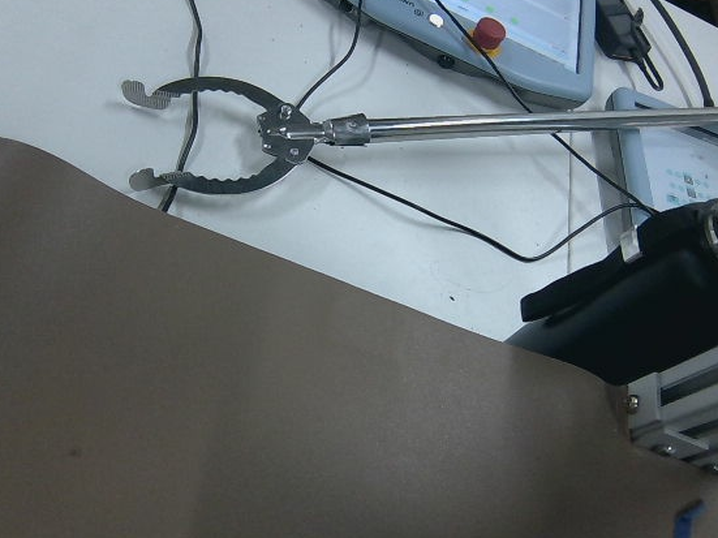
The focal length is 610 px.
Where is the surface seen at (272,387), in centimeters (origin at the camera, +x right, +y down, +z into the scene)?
(-3.8, 5.3, 26.7)

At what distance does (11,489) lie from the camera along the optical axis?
8.43 inches

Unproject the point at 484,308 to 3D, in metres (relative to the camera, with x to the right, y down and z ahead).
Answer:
(0.096, 0.030, 0.468)

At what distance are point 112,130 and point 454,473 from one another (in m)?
0.330

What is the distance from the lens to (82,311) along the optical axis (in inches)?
9.99

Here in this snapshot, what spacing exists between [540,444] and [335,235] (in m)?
0.217

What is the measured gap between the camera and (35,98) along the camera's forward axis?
42.3 centimetres

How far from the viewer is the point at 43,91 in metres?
0.427

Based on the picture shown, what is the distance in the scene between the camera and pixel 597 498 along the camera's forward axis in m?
0.296

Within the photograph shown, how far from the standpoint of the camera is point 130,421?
0.240 m

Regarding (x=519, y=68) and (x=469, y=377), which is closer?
(x=469, y=377)

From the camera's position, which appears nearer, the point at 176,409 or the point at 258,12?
the point at 176,409

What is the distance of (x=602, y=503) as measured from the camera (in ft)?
0.969

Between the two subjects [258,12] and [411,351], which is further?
[258,12]

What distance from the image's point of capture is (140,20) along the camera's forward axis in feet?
1.615

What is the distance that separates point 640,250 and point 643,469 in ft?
0.370

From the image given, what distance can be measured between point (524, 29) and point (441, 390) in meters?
0.467

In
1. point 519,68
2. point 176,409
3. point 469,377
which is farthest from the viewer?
point 519,68

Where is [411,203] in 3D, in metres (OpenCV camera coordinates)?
(0.041, -0.051, 0.478)

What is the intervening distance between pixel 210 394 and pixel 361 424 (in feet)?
0.225

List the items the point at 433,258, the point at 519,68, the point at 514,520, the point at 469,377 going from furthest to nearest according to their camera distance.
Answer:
the point at 519,68
the point at 433,258
the point at 469,377
the point at 514,520

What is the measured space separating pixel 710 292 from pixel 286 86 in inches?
14.12

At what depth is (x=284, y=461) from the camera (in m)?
0.253
